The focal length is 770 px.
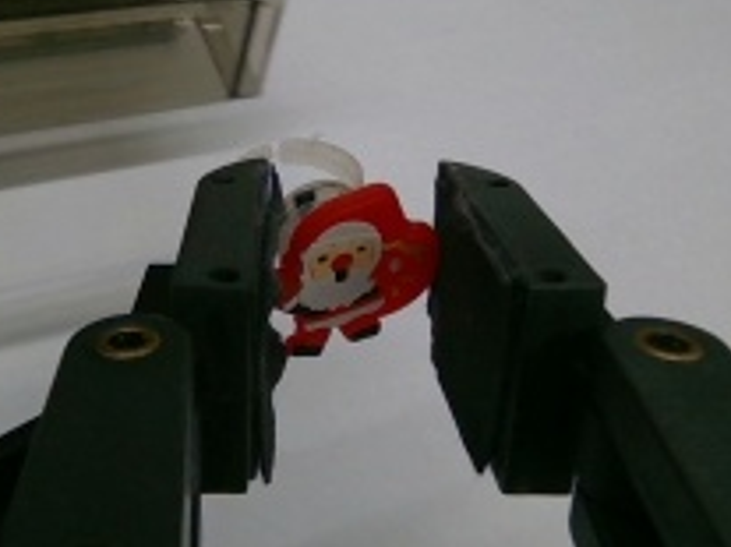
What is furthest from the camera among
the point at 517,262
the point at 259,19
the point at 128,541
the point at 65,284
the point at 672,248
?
the point at 672,248

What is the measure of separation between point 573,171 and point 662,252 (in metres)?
0.034

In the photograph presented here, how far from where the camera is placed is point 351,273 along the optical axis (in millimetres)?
99

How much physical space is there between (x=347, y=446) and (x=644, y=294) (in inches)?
3.81

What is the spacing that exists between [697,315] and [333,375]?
0.105m

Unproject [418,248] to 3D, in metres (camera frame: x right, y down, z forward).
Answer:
(0.007, -0.003, 0.102)

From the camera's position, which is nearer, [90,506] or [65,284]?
[90,506]

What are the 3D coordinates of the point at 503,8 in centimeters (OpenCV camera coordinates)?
(4.8, -9.3, 26.6)

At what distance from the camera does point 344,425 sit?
0.169 metres

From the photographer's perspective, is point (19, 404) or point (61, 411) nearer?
point (61, 411)

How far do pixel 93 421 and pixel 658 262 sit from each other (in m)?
0.191

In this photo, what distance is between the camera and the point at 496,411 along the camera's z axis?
0.086 m

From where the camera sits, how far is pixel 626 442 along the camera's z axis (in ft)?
0.235

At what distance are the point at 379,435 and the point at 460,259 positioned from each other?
84mm

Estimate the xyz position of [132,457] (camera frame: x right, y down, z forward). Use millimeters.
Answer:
(-18, 14, 58)

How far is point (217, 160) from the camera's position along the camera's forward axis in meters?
0.198

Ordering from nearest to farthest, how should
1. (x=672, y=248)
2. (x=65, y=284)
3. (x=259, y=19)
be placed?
1. (x=259, y=19)
2. (x=65, y=284)
3. (x=672, y=248)

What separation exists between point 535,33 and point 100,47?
6.75 inches

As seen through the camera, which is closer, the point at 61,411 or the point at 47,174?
the point at 61,411

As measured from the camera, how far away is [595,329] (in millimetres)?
82

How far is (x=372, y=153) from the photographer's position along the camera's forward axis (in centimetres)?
21.4

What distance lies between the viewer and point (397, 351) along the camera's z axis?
0.600 ft

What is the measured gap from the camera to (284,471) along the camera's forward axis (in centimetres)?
16.0
